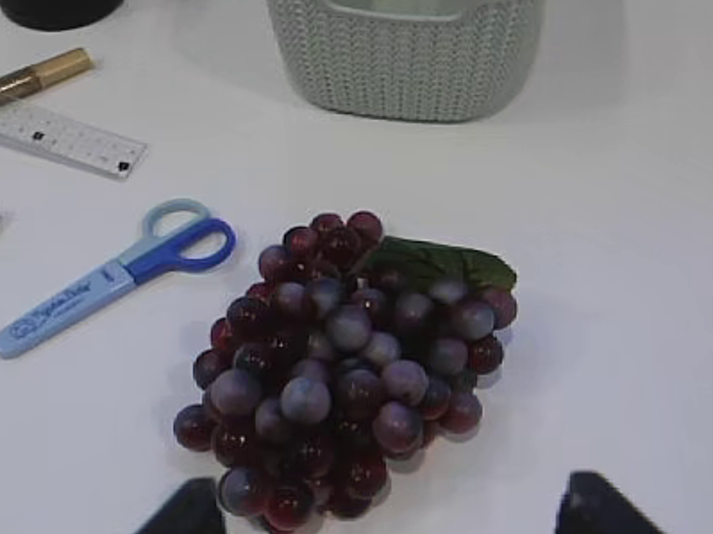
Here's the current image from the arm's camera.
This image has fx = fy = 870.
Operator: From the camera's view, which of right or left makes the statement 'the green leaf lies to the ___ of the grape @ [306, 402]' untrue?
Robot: Left.
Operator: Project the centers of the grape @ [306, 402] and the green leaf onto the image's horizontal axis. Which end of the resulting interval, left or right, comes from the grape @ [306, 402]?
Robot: Left.
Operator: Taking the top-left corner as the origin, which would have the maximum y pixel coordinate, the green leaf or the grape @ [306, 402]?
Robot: The grape.
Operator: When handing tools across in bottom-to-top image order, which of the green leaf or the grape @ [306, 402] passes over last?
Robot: The green leaf.
